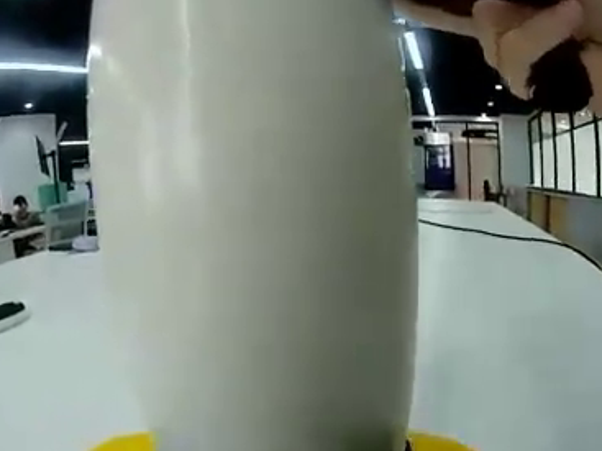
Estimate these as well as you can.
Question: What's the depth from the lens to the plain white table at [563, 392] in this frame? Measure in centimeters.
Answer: around 12.5 centimeters

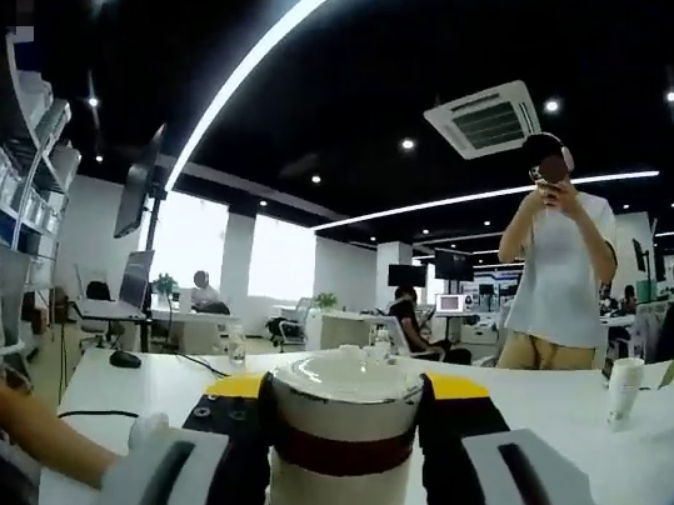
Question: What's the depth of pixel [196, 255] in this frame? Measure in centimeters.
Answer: around 407.2 centimeters

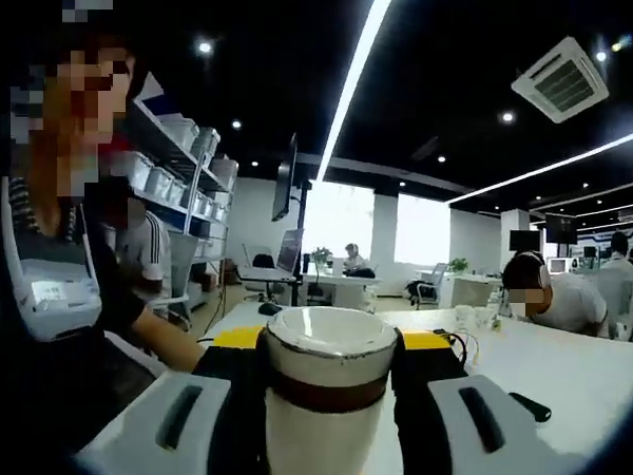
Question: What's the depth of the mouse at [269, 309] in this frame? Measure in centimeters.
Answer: around 78.0 centimeters

